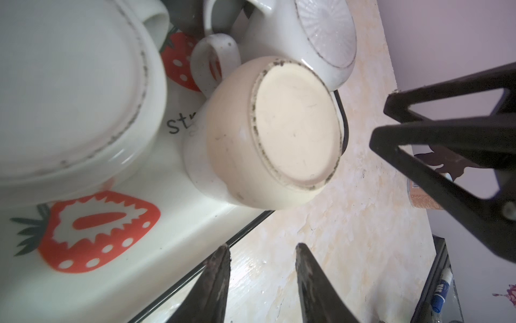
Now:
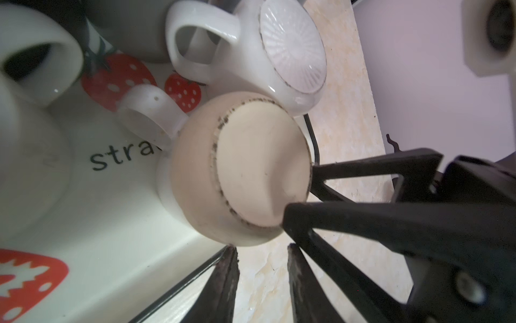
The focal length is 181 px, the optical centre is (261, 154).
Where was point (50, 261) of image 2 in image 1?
[148, 205]
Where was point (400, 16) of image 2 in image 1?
out of view
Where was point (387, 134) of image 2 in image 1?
hidden
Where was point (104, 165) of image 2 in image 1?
[177, 129]
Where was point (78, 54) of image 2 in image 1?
[165, 28]
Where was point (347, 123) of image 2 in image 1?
[370, 98]
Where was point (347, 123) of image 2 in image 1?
[370, 99]
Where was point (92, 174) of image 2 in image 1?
[169, 137]
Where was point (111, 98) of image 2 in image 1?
[176, 72]
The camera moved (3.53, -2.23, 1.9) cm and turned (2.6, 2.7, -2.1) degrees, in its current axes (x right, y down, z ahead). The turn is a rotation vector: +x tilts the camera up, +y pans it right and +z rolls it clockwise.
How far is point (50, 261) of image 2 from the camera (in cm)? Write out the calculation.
In image 1: (148, 205)
Lens distortion: small, but non-square pixels can throw off triangulation
Estimated depth: about 10.8 cm
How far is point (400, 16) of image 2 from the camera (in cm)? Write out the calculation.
In image 1: out of view, so can't triangulate
Estimated depth: about 44.4 cm
